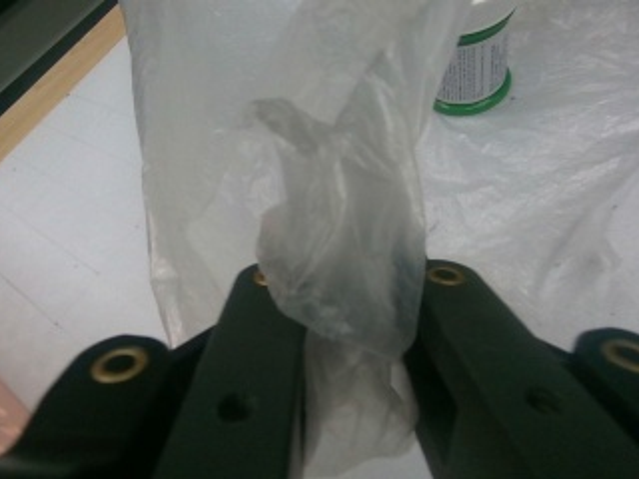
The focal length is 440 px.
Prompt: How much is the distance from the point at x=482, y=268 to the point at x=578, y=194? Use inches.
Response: approximately 1.8 inches

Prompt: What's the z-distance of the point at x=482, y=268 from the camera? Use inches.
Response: approximately 6.3 inches

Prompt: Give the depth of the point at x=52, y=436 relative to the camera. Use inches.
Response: approximately 2.0 inches

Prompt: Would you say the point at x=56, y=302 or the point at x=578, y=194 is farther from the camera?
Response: the point at x=56, y=302

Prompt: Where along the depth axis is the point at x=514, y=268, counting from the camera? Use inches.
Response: approximately 6.2 inches

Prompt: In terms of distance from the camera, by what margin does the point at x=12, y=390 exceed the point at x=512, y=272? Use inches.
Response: approximately 1.5 inches

